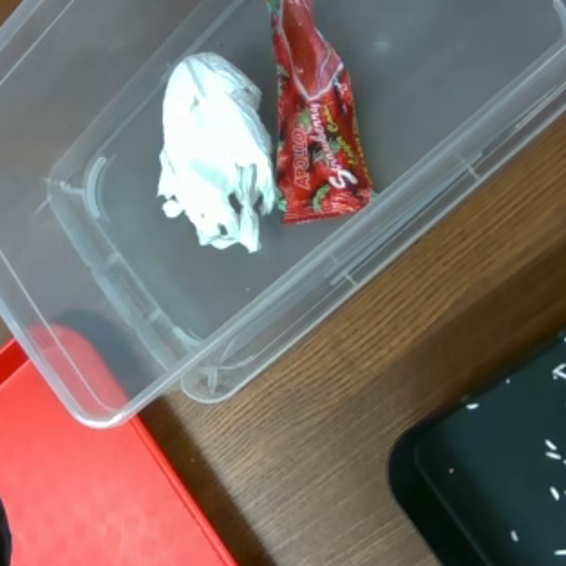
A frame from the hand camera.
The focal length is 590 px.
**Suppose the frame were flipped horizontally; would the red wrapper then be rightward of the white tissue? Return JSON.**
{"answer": "no"}

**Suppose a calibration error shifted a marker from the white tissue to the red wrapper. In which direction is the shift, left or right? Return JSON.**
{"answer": "right"}

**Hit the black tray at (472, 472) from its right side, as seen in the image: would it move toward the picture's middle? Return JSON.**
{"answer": "yes"}

